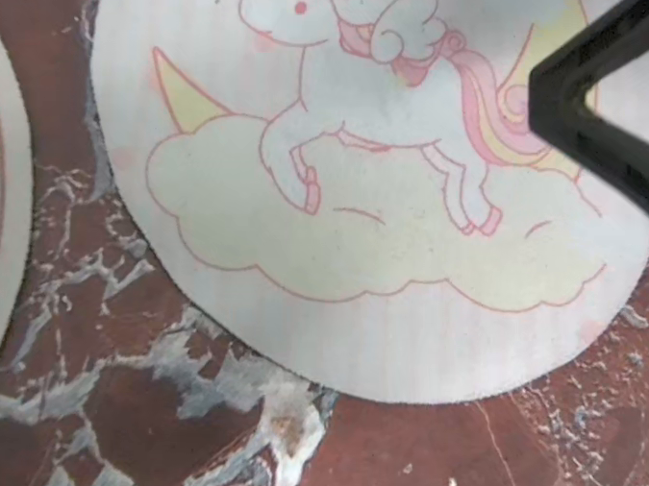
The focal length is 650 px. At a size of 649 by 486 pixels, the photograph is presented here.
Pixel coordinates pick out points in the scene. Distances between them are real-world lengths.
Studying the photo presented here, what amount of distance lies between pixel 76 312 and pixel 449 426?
0.100m

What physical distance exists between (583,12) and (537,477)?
140 mm

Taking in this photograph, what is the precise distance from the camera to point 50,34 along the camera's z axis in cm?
16.7

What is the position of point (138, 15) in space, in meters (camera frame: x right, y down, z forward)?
(-0.051, -0.059, 0.173)

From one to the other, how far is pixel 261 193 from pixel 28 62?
0.223 feet

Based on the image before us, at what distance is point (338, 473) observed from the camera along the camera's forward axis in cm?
16.7

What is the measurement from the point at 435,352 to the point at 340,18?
95 mm

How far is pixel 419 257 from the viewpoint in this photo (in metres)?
0.183

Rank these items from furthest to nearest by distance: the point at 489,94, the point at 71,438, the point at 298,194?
the point at 489,94, the point at 298,194, the point at 71,438

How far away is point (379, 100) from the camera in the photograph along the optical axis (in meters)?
0.189

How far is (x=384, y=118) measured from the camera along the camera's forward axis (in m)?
0.188

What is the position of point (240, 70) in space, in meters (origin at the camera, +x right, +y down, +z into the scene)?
(-0.024, -0.046, 0.179)

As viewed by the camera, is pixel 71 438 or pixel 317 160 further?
pixel 317 160

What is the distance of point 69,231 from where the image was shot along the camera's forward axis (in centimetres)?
16.0

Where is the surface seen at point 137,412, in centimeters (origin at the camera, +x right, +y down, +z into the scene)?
(-4.5, 3.8, 15.7)

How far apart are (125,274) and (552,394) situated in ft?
0.399

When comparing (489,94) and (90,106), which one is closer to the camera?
(90,106)

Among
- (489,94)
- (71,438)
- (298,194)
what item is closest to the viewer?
(71,438)

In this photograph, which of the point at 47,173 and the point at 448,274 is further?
the point at 448,274

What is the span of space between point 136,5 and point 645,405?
181mm

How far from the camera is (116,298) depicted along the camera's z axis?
0.526ft

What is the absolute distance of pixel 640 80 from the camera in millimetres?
216

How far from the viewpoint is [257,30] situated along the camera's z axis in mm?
182
